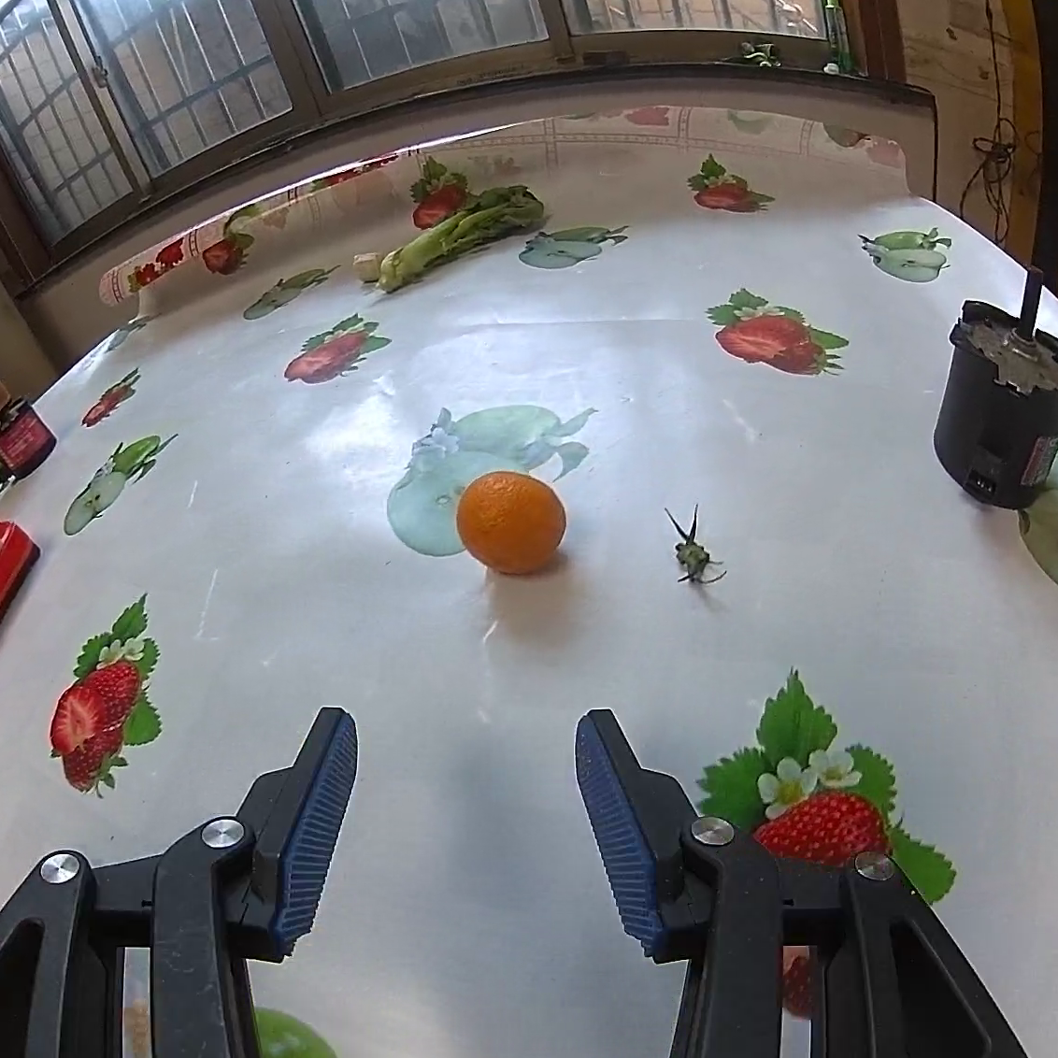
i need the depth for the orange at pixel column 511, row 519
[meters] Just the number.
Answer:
0.179
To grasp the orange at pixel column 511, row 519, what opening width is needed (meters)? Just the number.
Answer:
0.036
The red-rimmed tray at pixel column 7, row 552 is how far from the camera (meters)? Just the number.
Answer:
0.285
